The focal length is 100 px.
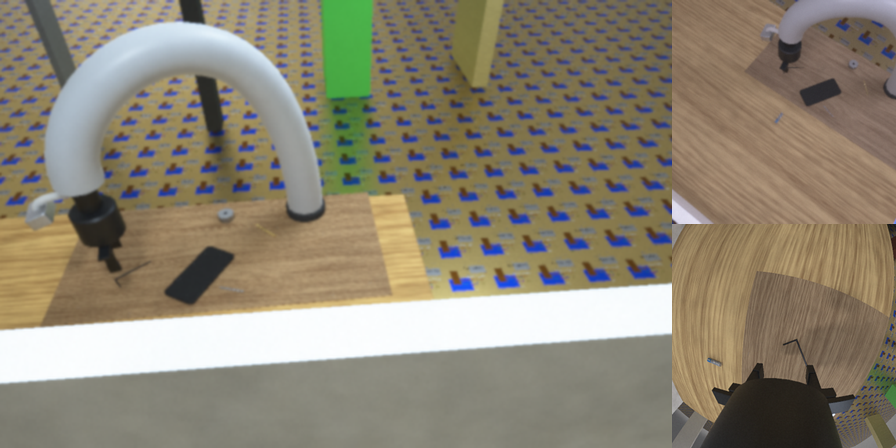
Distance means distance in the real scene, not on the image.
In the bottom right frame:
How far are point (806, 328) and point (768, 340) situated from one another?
0.076 m

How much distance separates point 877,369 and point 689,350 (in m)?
1.593

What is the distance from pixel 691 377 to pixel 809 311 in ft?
1.454

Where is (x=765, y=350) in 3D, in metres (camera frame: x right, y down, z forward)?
(-0.037, 0.028, 0.200)

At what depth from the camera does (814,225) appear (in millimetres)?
124

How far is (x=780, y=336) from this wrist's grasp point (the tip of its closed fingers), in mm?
76

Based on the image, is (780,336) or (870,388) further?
(870,388)

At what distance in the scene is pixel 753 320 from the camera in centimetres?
18.6

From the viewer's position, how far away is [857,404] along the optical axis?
101.2cm

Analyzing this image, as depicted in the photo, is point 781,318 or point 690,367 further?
point 690,367

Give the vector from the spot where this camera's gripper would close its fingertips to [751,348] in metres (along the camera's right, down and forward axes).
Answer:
(-0.067, -0.021, 0.071)

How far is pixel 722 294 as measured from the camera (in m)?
0.177

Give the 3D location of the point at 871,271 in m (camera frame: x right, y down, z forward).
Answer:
(0.192, -0.146, 0.139)

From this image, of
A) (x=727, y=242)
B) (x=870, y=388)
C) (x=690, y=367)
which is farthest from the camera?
(x=870, y=388)

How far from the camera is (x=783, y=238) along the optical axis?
14.0 cm

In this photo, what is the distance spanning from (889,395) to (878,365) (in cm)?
89.9

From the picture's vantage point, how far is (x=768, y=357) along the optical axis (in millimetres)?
204

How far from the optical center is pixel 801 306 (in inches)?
6.85

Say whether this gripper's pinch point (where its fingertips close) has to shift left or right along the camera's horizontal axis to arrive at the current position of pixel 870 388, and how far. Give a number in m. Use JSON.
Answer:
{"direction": "right", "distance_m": 1.166}

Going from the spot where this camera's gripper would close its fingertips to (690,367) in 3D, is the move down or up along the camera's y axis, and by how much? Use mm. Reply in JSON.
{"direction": "down", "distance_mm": 61}

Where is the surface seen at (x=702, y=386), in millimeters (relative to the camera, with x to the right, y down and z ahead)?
(-298, 182, 260)

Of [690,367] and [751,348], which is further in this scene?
[690,367]

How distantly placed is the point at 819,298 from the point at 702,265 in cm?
29.2

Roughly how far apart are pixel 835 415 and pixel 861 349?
253 millimetres

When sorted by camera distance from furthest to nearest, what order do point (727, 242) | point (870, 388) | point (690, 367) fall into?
point (870, 388) > point (690, 367) > point (727, 242)

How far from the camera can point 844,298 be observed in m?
0.163

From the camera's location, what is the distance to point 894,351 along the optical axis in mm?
773
